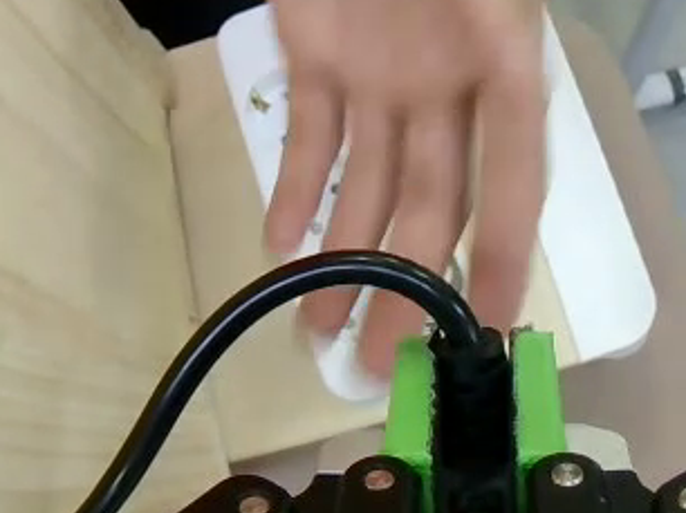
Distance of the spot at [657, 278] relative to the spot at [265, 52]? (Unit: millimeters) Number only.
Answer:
221
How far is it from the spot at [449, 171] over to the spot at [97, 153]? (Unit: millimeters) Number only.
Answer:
130
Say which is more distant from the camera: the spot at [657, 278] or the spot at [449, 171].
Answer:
spot at [657, 278]
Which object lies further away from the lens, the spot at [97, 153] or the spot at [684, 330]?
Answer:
spot at [684, 330]
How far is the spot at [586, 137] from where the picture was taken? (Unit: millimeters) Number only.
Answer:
351
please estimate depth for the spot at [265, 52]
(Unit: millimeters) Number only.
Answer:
344
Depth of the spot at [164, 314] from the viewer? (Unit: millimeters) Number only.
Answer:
315
